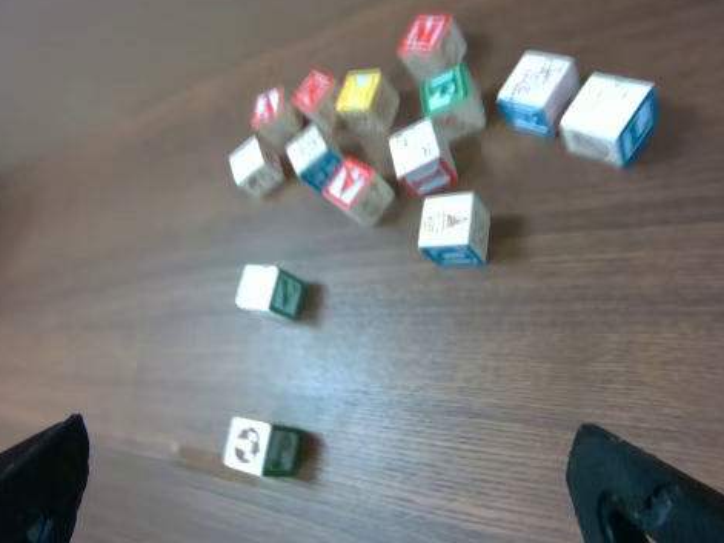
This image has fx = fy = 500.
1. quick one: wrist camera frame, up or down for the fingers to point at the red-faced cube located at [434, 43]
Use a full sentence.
In this camera frame, the fingers aim at the red-faced cube located at [434, 43] once they move up.
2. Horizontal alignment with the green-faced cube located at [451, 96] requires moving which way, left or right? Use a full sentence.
Measured against the claw, the green-faced cube located at [451, 96] lies right.
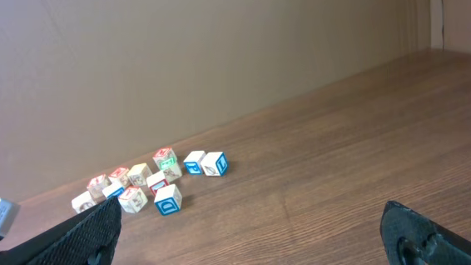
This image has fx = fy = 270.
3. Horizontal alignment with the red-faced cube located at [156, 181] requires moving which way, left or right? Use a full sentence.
Measured against the claw, the red-faced cube located at [156, 181] lies left.
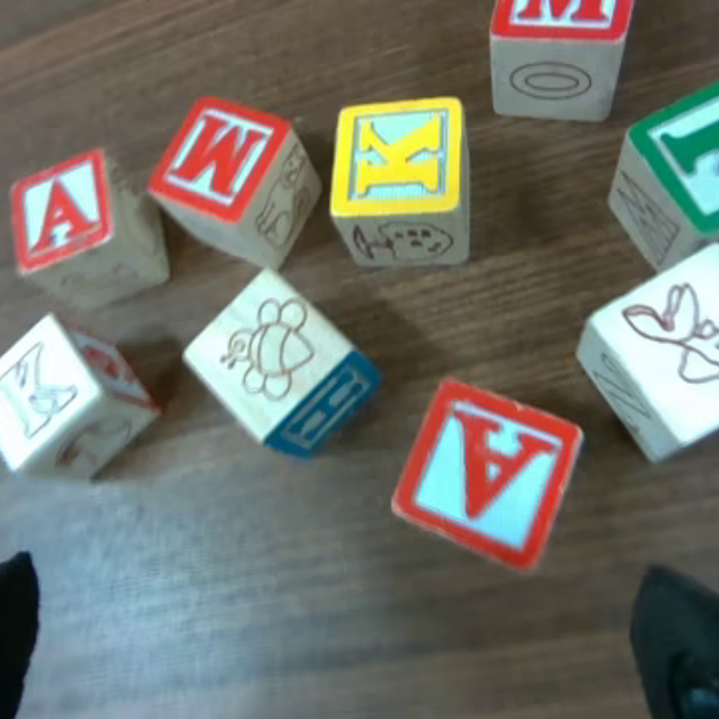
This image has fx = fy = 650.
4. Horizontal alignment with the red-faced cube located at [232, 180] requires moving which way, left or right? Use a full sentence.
Measured against the claw, the red-faced cube located at [232, 180] lies left.
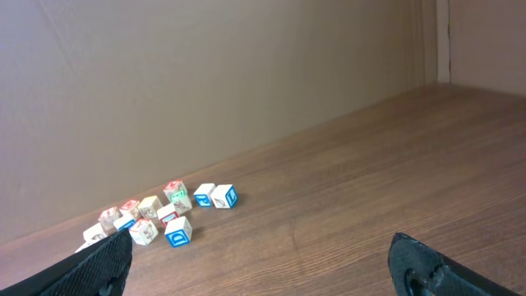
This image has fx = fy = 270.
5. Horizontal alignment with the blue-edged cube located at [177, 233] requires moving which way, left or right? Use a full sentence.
Measured against the claw, the blue-edged cube located at [177, 233] lies left.
